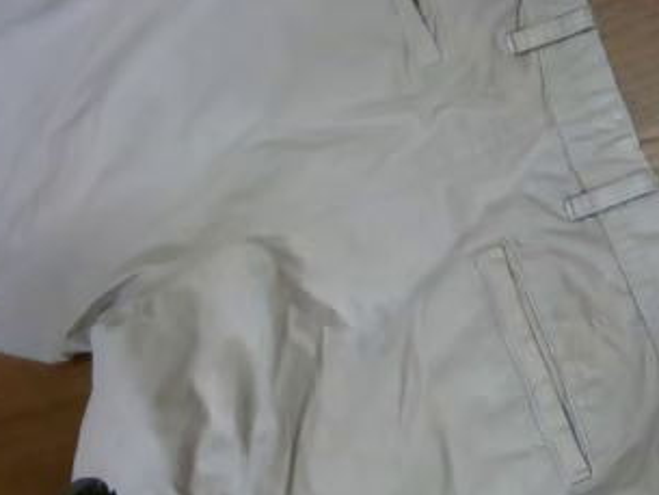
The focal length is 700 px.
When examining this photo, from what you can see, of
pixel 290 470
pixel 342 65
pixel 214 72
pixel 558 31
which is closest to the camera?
pixel 558 31

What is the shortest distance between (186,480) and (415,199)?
21.6 centimetres

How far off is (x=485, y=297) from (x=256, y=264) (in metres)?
0.16

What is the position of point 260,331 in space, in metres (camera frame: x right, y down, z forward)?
(-0.043, 0.056, 0.473)

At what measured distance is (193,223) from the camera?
1.669 ft

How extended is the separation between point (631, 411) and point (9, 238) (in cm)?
47.1

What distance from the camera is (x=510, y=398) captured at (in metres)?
0.40

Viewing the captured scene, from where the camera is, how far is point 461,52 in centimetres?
43.4

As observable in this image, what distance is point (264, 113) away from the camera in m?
0.49

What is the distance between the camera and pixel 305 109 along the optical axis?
479mm

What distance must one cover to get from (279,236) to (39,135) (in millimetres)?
226

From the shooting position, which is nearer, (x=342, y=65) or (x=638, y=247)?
(x=638, y=247)

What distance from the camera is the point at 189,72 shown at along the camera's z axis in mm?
524

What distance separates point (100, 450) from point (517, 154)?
1.003ft

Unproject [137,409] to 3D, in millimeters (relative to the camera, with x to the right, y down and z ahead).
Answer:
(-112, 97, 440)

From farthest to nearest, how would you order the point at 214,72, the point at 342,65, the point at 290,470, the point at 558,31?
the point at 214,72
the point at 342,65
the point at 290,470
the point at 558,31

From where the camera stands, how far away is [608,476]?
14.42 inches

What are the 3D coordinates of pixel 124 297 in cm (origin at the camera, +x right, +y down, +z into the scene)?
(-14.2, 3.6, 52.5)

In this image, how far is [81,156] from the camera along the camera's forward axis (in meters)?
0.56

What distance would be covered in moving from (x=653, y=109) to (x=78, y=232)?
0.41 meters

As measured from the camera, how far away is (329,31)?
477 millimetres

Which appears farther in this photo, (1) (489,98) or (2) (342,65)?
(2) (342,65)

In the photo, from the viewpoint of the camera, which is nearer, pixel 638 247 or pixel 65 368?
pixel 638 247
